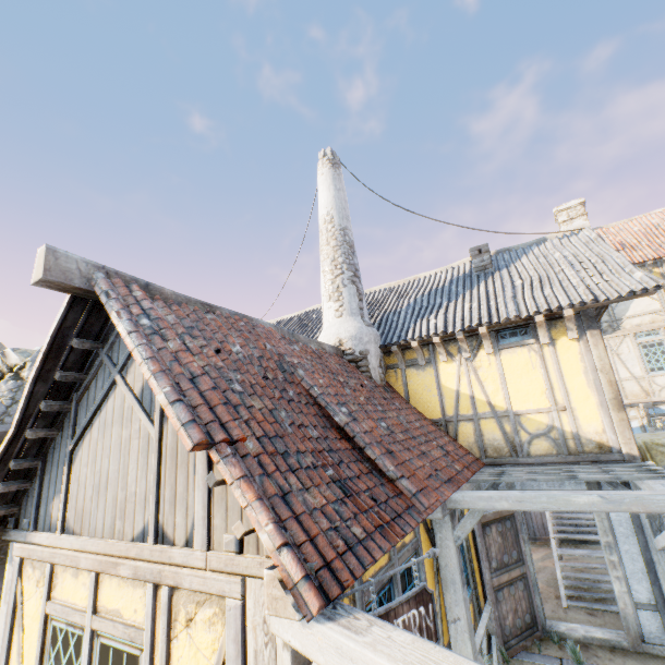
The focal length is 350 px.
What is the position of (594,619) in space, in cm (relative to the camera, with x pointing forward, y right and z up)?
(681, 510, -559)

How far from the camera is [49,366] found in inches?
152

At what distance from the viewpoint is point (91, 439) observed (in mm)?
3829

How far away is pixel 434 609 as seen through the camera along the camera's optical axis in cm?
287

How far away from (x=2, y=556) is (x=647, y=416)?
20.4 metres

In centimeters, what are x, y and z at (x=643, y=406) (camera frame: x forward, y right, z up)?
(1342, 1193, -283)

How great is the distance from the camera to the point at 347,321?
28.3ft

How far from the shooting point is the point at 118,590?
10.1 ft

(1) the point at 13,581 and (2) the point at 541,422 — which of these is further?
(2) the point at 541,422

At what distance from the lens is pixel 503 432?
7.40 meters

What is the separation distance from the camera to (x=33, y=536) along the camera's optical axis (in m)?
3.94

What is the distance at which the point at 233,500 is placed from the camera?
8.74ft

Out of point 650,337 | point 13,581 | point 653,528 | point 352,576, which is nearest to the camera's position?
point 352,576

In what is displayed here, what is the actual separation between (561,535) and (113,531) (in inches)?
395

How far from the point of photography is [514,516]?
692 centimetres

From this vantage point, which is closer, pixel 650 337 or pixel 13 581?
pixel 13 581

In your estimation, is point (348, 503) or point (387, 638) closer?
point (387, 638)

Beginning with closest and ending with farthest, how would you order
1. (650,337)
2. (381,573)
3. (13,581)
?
(381,573)
(13,581)
(650,337)

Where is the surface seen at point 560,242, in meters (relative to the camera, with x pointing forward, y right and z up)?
(9.70, 6.34, 2.49)

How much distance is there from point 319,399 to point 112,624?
2.92m

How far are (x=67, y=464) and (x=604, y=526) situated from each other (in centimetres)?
847

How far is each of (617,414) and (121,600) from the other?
7.99 m

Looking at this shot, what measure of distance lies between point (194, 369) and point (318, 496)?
1568mm
